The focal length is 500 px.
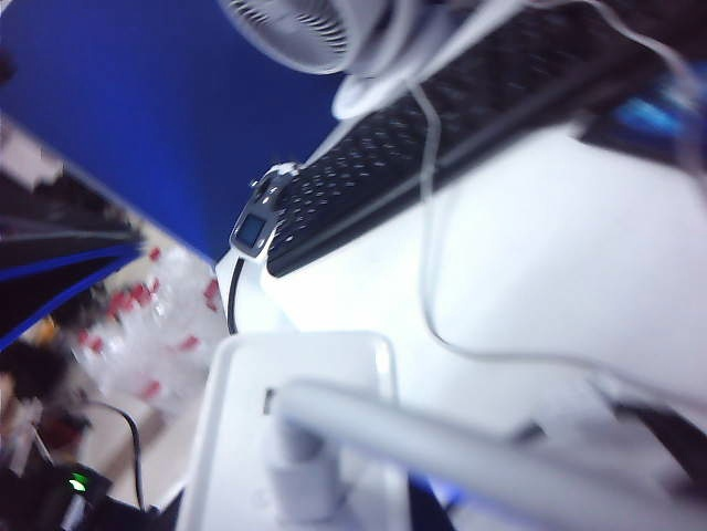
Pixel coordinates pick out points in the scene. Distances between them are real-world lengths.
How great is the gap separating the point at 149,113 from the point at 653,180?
64.6cm

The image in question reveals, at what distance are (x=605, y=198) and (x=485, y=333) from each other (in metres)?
0.104

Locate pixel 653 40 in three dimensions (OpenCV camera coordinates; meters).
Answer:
(0.175, -0.133, 0.300)

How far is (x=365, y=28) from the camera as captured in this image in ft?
2.016

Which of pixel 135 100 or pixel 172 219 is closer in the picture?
pixel 135 100

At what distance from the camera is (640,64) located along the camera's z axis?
1.008 ft

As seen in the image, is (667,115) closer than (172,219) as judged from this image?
Yes

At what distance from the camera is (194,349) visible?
2099mm

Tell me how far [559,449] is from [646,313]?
0.075 metres

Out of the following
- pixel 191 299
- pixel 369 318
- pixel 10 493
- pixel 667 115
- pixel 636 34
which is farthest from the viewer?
pixel 191 299

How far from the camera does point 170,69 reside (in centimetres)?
68.7

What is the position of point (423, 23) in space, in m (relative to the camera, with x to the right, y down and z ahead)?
(0.083, -0.314, 0.660)

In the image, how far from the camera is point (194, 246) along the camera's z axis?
805 mm

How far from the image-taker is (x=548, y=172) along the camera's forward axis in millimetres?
338

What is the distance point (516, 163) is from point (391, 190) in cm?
10.7

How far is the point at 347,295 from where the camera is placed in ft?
1.422

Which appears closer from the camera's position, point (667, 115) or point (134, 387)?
point (667, 115)

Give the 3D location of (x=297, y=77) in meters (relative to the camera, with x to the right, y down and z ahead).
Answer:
(-0.093, -0.277, 0.753)

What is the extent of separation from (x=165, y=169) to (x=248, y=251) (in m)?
0.184

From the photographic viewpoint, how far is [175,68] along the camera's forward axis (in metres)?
0.689

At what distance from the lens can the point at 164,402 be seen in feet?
7.139

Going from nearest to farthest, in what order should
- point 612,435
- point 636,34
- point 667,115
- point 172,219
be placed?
point 612,435 → point 667,115 → point 636,34 → point 172,219

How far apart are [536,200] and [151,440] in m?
2.350
